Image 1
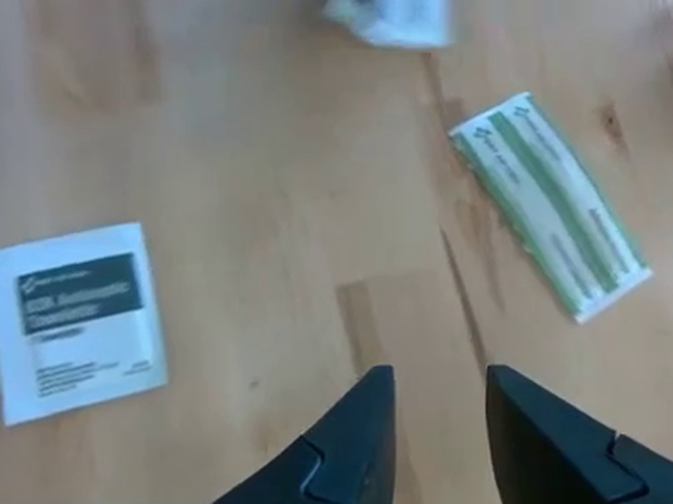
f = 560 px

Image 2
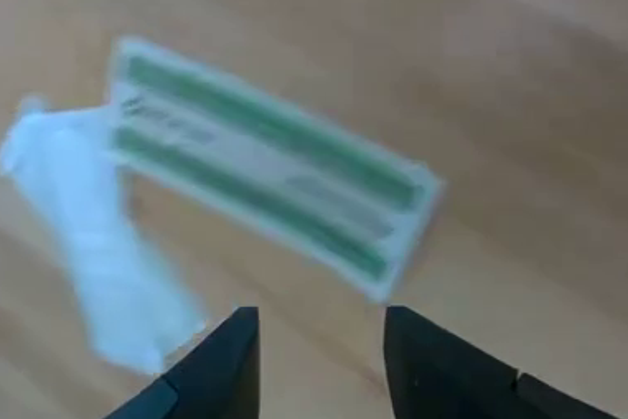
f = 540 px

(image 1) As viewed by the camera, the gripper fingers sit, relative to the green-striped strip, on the left.
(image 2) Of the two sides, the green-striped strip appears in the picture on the left.
